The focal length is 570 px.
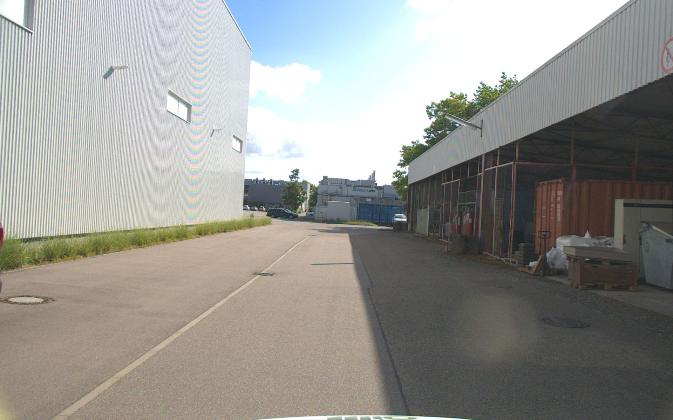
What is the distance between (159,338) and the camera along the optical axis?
672 centimetres

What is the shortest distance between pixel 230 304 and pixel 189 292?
1.28 metres

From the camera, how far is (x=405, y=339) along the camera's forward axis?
6821 mm

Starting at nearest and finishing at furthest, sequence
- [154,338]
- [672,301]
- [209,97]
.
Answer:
[154,338]
[672,301]
[209,97]

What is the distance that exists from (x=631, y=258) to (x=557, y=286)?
1.68 metres

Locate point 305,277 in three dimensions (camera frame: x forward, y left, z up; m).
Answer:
(13.44, 0.87, -1.61)

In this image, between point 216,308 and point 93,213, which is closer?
point 216,308

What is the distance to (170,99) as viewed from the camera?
92.6 feet

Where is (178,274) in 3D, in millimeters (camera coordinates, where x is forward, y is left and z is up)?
(12663, 3652, -1448)

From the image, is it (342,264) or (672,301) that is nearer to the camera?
(672,301)

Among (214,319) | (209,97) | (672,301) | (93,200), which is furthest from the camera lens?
(209,97)

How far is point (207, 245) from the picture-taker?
69.5 ft

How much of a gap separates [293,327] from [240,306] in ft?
6.42

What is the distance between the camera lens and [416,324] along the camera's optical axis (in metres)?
7.72

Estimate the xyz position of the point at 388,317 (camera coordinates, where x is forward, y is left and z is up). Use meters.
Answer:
(8.27, -0.68, -1.54)

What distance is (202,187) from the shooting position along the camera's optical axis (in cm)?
3497

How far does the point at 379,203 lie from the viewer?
255 feet

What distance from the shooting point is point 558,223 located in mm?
16659

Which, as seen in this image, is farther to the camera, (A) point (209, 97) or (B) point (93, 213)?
(A) point (209, 97)

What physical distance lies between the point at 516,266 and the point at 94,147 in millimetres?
14605

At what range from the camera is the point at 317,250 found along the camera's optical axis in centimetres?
2258

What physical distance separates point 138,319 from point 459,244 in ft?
53.8

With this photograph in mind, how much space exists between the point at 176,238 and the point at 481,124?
1293cm
